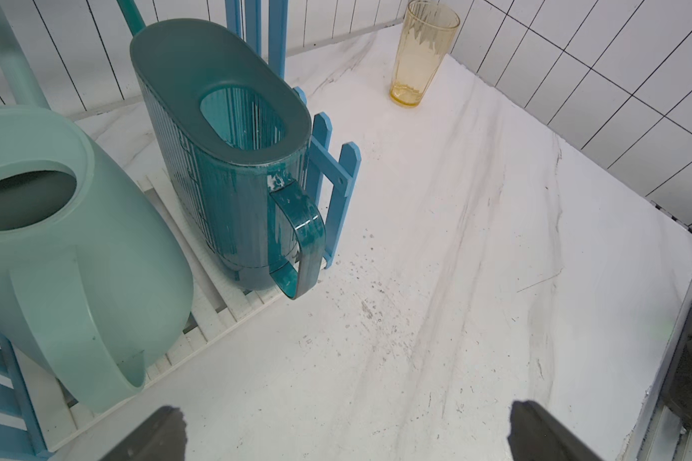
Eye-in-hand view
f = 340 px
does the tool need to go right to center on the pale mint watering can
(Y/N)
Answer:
N.
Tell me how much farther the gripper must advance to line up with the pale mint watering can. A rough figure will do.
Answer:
4 inches.
